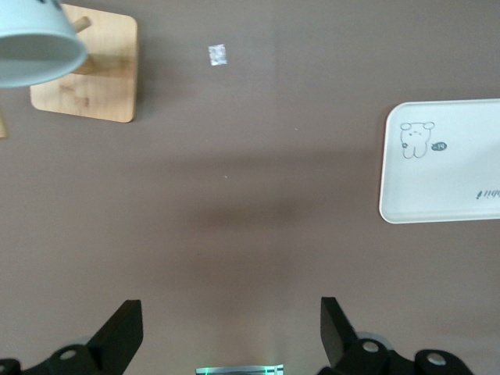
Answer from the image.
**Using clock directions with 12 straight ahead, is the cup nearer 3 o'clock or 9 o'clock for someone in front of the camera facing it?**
3 o'clock

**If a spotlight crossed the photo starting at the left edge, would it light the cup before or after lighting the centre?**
before

